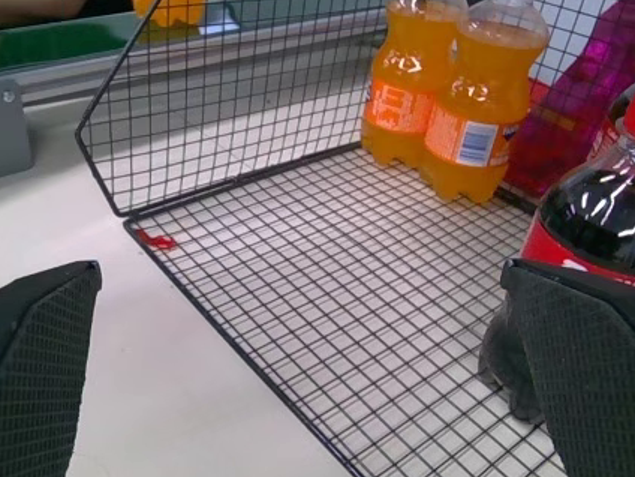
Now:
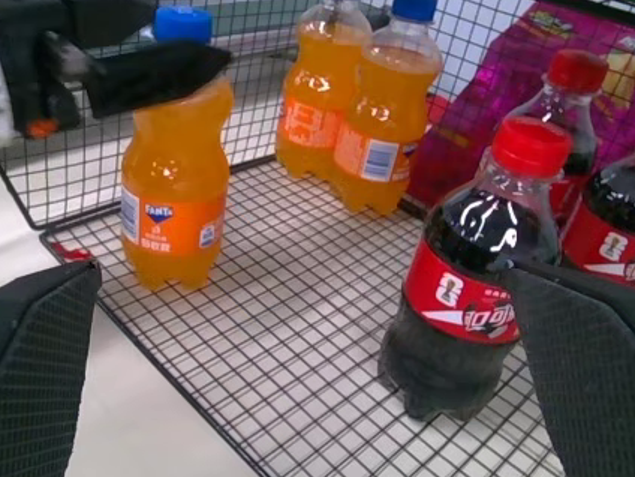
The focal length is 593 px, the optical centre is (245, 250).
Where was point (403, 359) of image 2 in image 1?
[510, 354]
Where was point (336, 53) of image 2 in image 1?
[428, 30]
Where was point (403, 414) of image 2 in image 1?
[508, 415]
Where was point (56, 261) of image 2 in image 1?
[137, 248]
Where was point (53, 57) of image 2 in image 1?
moved
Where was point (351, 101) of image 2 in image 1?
[445, 81]
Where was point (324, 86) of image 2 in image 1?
[415, 66]
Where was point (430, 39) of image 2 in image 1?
[535, 11]
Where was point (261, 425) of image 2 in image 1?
[352, 420]
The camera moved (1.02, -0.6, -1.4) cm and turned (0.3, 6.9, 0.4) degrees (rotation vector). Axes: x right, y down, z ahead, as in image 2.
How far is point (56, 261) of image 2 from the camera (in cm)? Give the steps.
In image 1: (137, 248)
Lens distortion: small
Corrected for the turn = (137, 248) rotated by (-0.3, -6.9, -0.4) degrees = (61, 252)
Parallax in y = 252 − 261 = -9 px, too small to triangulate
Estimated depth ≈ 39.9 cm
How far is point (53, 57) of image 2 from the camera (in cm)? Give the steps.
In image 1: it moved, so can't triangulate
Estimated depth ≈ 23.0 cm
